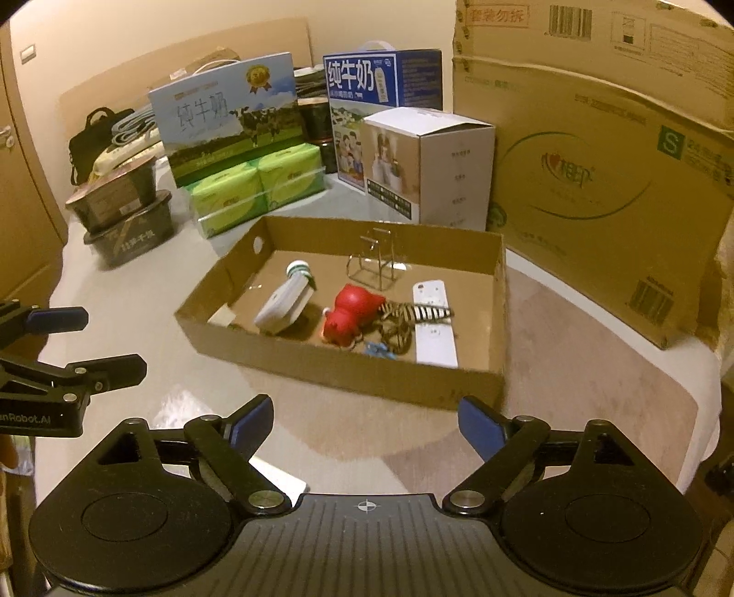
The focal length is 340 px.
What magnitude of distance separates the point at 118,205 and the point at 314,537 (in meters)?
0.67

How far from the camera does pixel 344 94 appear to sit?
1.682ft

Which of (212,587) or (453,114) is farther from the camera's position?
(453,114)

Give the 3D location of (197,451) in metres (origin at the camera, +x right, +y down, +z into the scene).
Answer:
(-0.043, 0.034, 0.074)

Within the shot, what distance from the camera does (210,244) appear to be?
542 mm

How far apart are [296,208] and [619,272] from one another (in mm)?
534

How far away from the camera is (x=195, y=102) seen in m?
0.45

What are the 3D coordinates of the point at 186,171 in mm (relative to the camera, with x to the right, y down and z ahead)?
(-325, -263, 516)

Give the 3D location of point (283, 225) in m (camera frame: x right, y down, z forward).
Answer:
(-0.117, -0.130, 0.463)

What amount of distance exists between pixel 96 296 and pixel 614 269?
0.80 metres

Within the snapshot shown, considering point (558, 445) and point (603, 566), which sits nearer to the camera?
point (603, 566)

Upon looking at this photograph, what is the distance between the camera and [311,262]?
0.47 metres

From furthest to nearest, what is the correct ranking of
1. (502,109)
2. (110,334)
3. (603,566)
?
1. (110,334)
2. (502,109)
3. (603,566)

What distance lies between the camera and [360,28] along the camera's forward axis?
1121 mm

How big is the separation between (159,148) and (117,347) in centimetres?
90.4

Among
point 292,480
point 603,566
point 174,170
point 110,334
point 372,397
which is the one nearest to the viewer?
point 603,566

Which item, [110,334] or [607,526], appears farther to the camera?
[110,334]

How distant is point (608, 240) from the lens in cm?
31.9

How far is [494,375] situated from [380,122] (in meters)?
0.33

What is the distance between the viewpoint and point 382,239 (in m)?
0.43

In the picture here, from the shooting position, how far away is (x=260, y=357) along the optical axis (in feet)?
1.06

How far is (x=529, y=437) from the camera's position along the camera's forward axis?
7.9 cm

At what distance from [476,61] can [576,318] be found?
1.154ft
